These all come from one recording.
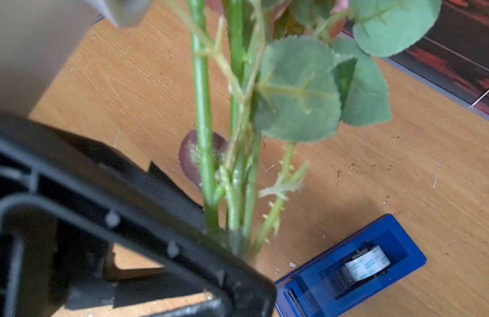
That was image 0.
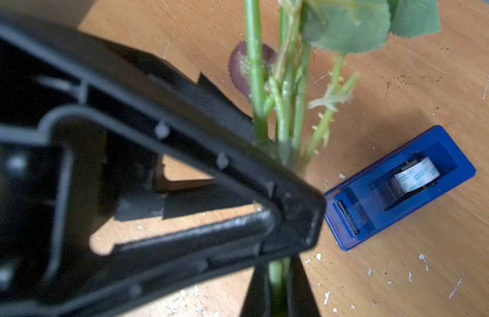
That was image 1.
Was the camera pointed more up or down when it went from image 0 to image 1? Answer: down
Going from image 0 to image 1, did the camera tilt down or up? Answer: down
